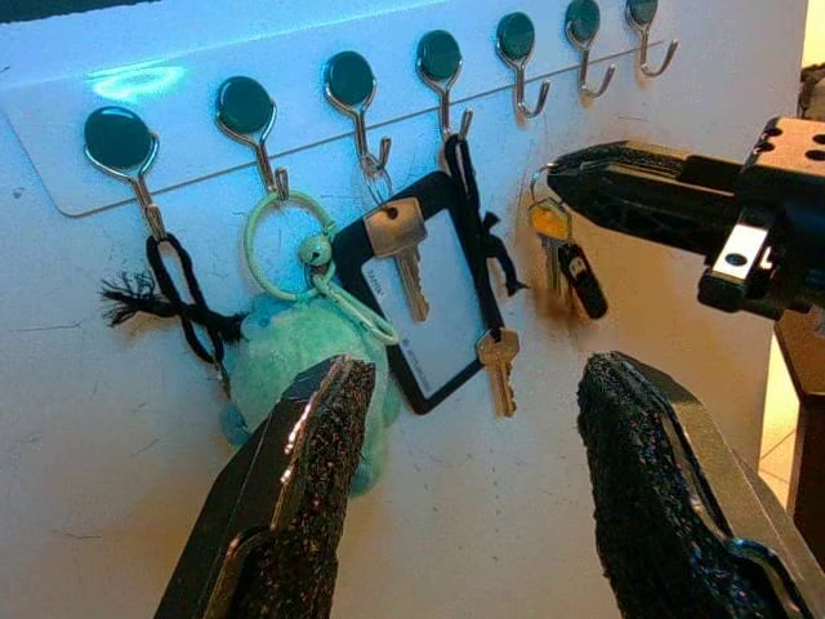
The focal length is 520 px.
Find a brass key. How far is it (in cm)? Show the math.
Position in the image: (396, 228)
Endpoints: (389, 203), (421, 320)
Apparent size = sqrt((421 - 389)^2 + (320 - 203)^2) = 121 px
Actual size ≈ 5.6 cm
Depth = focal length * actual size / apparent size = 520 * 5.6 / 121 = 24.1 cm
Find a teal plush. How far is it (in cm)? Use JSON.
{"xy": [288, 335], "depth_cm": 19.2}
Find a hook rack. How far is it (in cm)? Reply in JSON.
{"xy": [517, 31], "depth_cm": 23.6}
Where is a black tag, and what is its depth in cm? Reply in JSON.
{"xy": [574, 263], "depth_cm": 28.0}
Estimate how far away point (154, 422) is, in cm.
19.9
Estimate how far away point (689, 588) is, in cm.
6.5
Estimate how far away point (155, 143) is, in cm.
17.7
